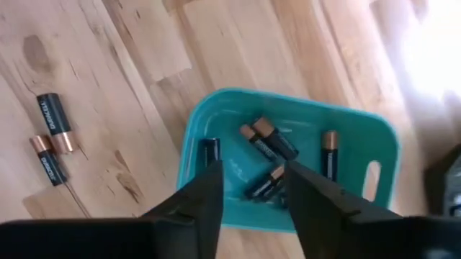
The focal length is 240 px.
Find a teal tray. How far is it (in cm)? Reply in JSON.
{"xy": [303, 118], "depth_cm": 20.7}
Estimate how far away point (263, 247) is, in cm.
22.7
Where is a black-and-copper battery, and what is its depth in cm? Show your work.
Location: (40, 143)
Endpoints: (36, 135), (61, 183)
Size in pixels = sqrt((61 - 36)**2 + (183 - 135)**2) = 54 px
Physical size ~ 4.3 cm
Depth = focal length * physical size / size in pixels = 240 * 4.3 / 54 = 19.1 cm
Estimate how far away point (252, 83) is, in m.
0.21
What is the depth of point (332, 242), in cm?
6.5
